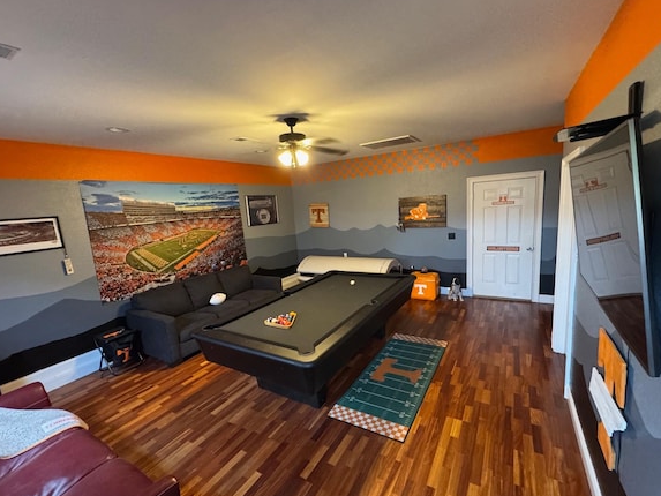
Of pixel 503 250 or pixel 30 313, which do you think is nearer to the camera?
pixel 30 313

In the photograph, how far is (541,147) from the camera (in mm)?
4116

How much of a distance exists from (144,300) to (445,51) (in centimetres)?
404

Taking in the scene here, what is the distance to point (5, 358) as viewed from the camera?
9.85 feet

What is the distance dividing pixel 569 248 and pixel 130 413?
168 inches

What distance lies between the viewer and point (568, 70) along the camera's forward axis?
208cm

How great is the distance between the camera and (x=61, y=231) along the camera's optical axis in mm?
3361

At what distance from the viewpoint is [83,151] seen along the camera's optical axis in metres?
3.52

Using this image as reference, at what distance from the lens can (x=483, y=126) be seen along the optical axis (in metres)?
3.65

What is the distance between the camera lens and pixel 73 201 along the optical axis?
345 centimetres

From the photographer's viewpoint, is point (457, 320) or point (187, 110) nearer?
point (187, 110)

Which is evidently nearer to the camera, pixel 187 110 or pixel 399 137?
pixel 187 110

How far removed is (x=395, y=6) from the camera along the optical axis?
1334 mm

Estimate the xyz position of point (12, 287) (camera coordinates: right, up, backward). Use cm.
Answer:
(-313, -40, -304)

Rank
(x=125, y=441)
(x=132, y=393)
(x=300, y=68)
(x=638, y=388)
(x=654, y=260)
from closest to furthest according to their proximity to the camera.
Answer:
1. (x=654, y=260)
2. (x=638, y=388)
3. (x=300, y=68)
4. (x=125, y=441)
5. (x=132, y=393)

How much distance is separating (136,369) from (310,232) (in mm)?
3889

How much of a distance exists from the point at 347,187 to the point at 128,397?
4.55 meters

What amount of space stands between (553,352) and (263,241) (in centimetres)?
475

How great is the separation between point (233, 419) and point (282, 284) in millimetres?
2714

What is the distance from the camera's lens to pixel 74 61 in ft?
5.43

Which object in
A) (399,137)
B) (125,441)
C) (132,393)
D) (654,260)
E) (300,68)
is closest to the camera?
(654,260)

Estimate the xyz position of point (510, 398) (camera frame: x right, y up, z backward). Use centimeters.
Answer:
(153, -128, -244)

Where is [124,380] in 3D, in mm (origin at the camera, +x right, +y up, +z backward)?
(-2243, -1444, -3292)
